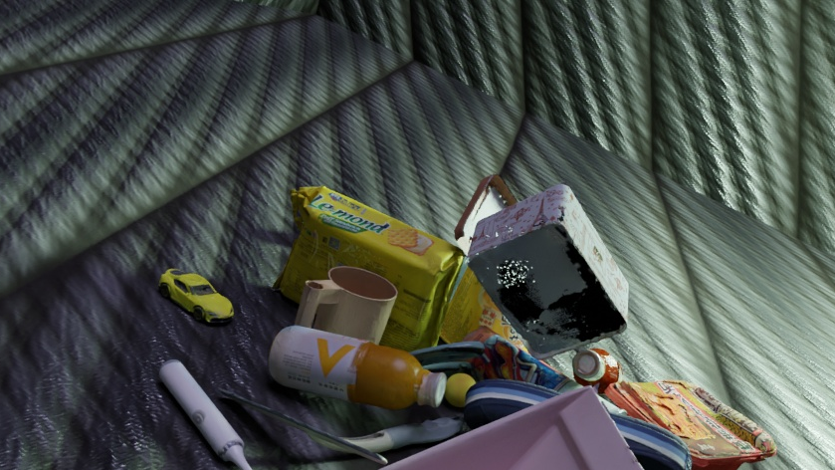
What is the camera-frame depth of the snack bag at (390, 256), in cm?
114.0
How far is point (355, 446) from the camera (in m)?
0.919
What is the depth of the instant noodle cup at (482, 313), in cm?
125.6
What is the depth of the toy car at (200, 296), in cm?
108.9
